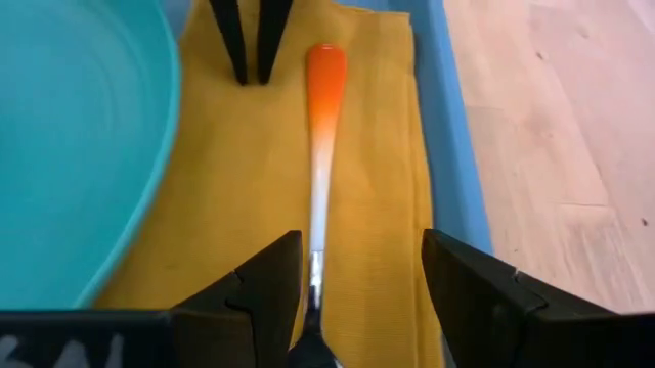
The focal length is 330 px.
Aligning the fingers with the spoon, as seen in the wrist camera, takes a vertical move of 3 cm down.
The lateral shift required before the jaws line up with the orange-yellow napkin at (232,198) is 5 cm left.
To reach the spoon, the hand has to go left.
The fingertips would draw even with the orange-yellow napkin after a forward move of 2 cm.
